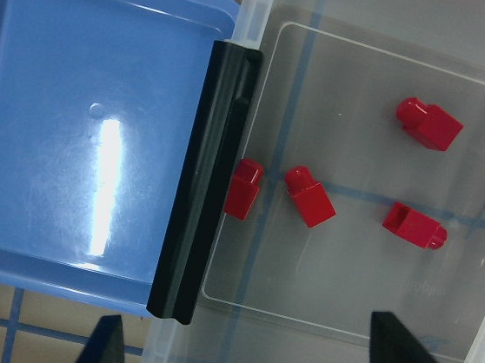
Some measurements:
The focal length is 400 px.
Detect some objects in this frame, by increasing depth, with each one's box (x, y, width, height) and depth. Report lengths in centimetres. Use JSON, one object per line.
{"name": "black plastic bar", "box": [147, 41, 115, 283], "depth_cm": 23.1}
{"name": "red plastic block", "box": [396, 97, 67, 54], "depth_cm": 39.1}
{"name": "red plastic block", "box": [224, 159, 39, 62], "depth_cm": 39.2}
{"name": "red plastic block", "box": [285, 166, 51, 62], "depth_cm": 39.5}
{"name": "red plastic block", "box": [382, 202, 65, 47], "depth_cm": 40.6}

